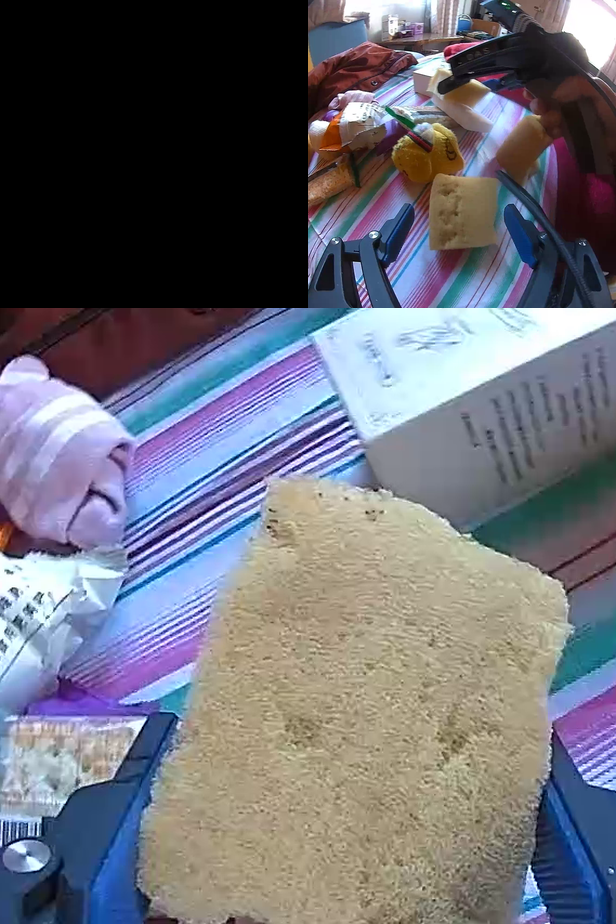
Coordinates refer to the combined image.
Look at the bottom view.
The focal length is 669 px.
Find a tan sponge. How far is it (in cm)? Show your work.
Pixel: (361, 724)
Edge pixels: (190, 685), (545, 774)
Size in pixels = sqrt((545 - 190)**2 + (774 - 685)**2) = 366 px
Physical size ~ 5.8 cm
Depth = focal length * physical size / size in pixels = 669 * 5.8 / 366 = 10.6 cm
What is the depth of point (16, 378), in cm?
26.4
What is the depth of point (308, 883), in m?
0.09
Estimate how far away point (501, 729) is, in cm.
10.0
